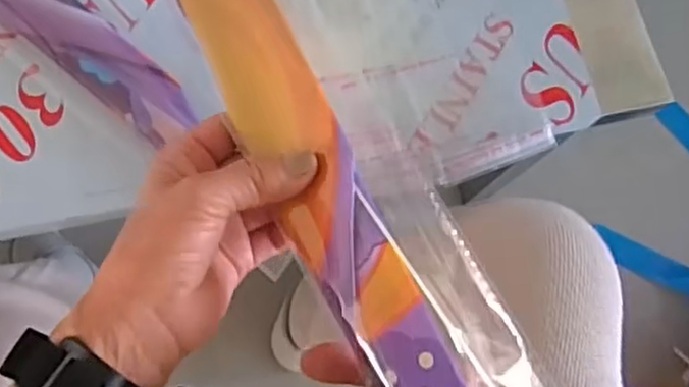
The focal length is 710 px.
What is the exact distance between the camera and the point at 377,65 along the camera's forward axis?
1.728 ft

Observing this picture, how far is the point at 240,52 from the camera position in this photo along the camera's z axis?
381mm

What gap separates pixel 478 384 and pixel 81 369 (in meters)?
0.167

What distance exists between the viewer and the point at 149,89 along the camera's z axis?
1.631ft

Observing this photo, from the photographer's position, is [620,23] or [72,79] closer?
[72,79]

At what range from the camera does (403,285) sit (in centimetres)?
33.3

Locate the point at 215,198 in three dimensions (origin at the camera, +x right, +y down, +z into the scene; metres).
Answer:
(-0.061, 0.002, 0.330)

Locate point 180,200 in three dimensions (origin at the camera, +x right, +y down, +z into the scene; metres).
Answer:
(-0.076, 0.003, 0.323)

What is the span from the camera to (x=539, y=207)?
0.507 meters

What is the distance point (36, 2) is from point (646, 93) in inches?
18.29

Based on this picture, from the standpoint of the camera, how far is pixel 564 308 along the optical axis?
18.19 inches

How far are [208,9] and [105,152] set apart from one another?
16.2 cm

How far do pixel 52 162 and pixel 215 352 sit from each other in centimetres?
44.7

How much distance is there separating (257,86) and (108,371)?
15.9 cm

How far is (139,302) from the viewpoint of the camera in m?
0.316

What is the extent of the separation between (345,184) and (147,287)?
104 millimetres

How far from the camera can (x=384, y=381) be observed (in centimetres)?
32.6

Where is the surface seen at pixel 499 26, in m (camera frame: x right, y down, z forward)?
(0.118, -0.130, 0.546)

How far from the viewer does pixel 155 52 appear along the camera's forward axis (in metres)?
0.522
